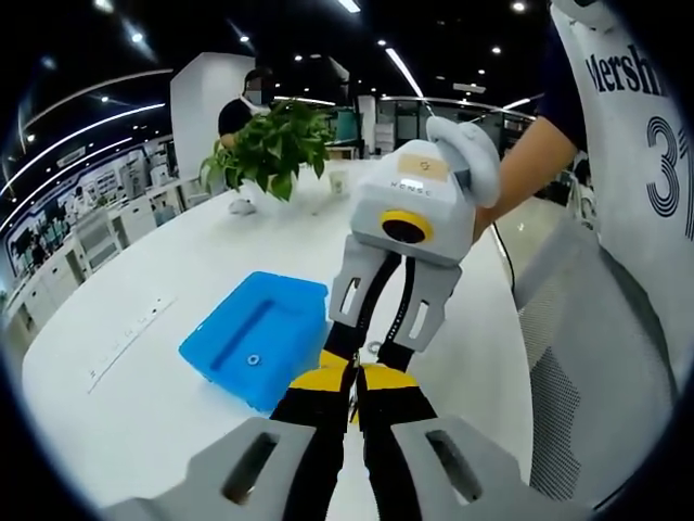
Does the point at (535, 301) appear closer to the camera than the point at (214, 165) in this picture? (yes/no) yes
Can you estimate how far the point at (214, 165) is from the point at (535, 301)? My estimate is 76.0 centimetres.
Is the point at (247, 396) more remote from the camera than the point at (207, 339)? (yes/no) no
